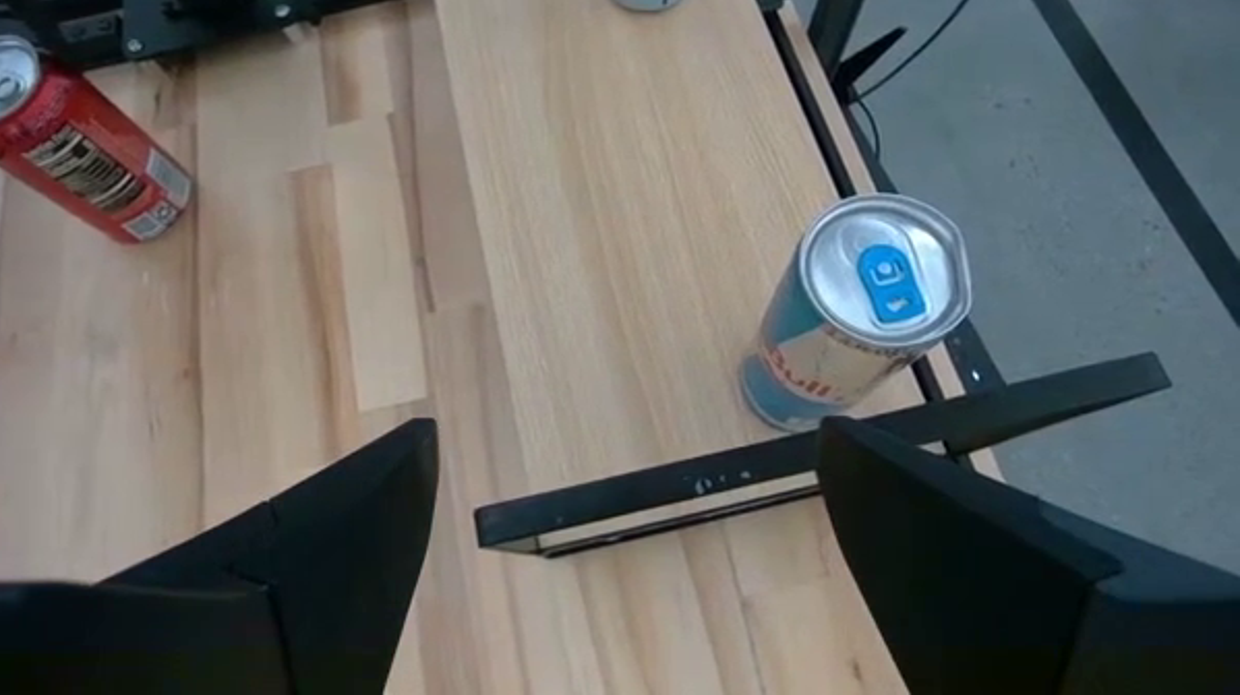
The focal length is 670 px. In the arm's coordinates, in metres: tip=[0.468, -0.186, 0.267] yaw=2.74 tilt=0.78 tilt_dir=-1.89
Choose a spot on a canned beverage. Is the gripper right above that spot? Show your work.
Canned beverage: pixel (874, 292)
Going straight down, the gripper lands at: (639, 518)
Gap right in the image ≈ 0.073 m
Gap up in the image ≈ 0.066 m
Image right, in the arm's axes = (cos(yaw), sin(yaw)) = (cos(2.74), sin(2.74)) = (-0.920, 0.391)
Image up, in the arm's axes = (-sin(yaw), cos(yaw)) = (-0.391, -0.920)
Move = gap right · image right + gap up · image up = 0.073 · (-0.920, 0.391) + 0.066 · (-0.391, -0.920) = (-0.093, -0.032) m
Target = tip + move = (0.468, -0.186) + (-0.093, -0.032) = (0.375, -0.218) m
Length of the move = √((-0.093)² + (-0.032)²) = 0.098 m
Lined up (within 0.02 m)? 0.098 ≥ 0.02, so no
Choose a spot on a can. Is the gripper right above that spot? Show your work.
Can: pixel (27, 112)
Going straight down, the gripper lands at: (639, 518)
Gap right in the image ≈ -0.295 m
Gap up in the image ≈ 0.203 m
Image right, in the arm's axes = (cos(yaw), sin(yaw)) = (cos(2.74), sin(2.74)) = (-0.920, 0.391)
Image up, in the arm's axes = (-sin(yaw), cos(yaw)) = (-0.391, -0.920)
Move = gap right · image right + gap up · image up = -0.295 · (-0.920, 0.391) + 0.203 · (-0.391, -0.920) = (0.192, -0.302) m
Target = tip + move = (0.468, -0.186) + (0.192, -0.302) = (0.660, -0.488) m
Length of the move = √(0.192² + (-0.302)²) = 0.358 m
Lined up (within 0.02 m)? 0.358 ≥ 0.02, so no
